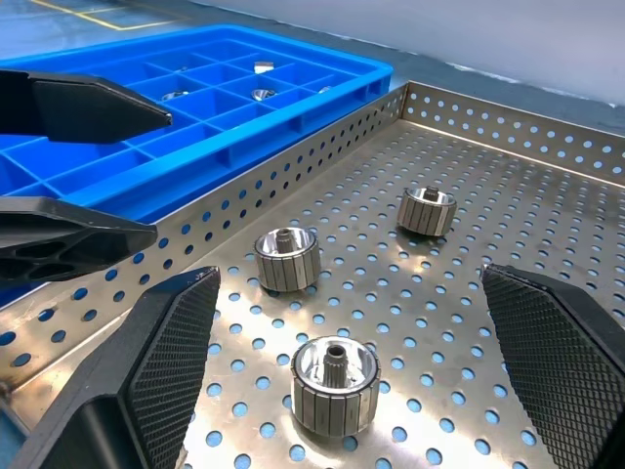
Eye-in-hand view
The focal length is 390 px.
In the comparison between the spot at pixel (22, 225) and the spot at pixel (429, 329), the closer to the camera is the spot at pixel (22, 225).
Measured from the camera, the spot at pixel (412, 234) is 28.2 cm away.
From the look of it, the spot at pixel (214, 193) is 23.1 cm from the camera.
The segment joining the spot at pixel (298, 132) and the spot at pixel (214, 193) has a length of 10.9 cm.
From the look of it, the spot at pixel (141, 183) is 21.3 cm from the camera.
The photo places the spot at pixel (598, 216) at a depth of 31.6 cm.
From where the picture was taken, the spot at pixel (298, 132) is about 31.1 cm away.
